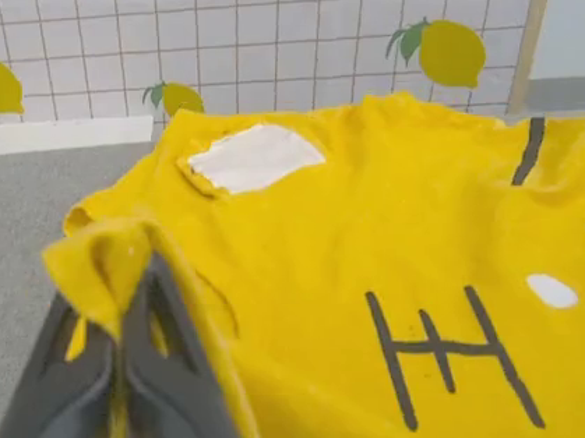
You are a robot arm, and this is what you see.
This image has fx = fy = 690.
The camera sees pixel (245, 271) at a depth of 0.292 meters.
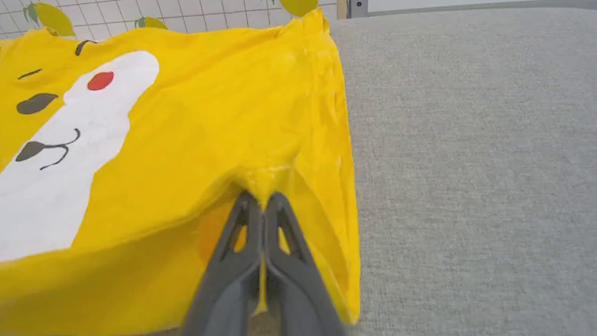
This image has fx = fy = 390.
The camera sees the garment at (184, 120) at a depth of 0.248 meters.
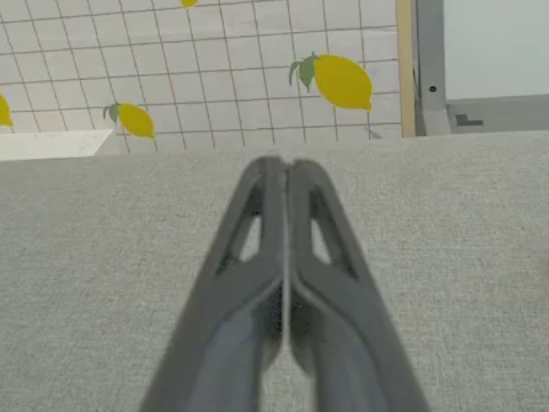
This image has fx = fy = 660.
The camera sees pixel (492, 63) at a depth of 1.069 meters.
